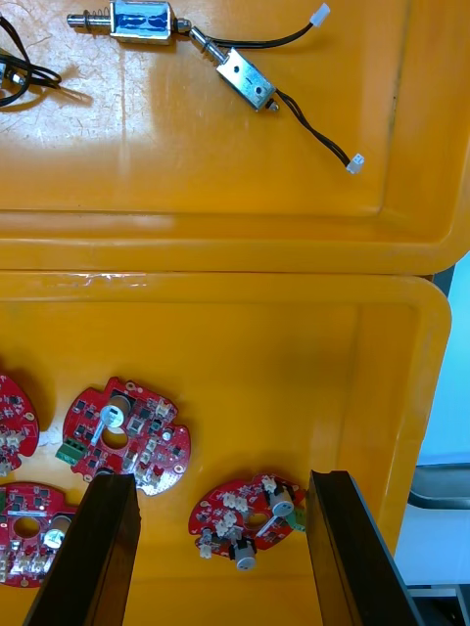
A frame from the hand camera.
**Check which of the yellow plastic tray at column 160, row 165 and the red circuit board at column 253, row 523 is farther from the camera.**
the red circuit board

